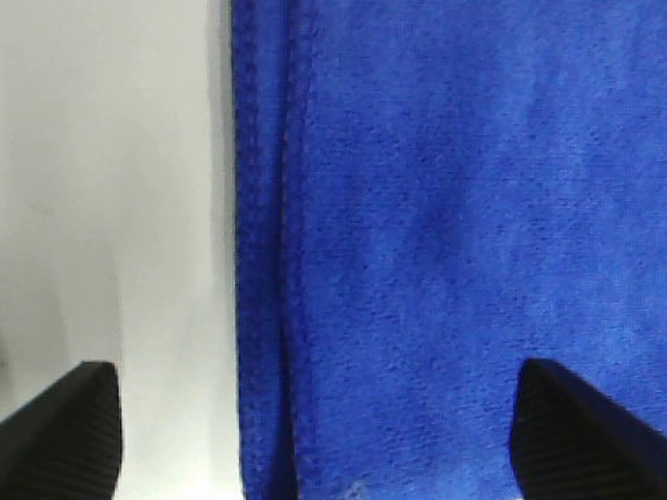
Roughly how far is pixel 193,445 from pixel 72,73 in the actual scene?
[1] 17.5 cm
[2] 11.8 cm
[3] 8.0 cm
3
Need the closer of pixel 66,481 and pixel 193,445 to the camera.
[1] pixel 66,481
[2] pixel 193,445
1
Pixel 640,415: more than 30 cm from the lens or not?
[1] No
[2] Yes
1
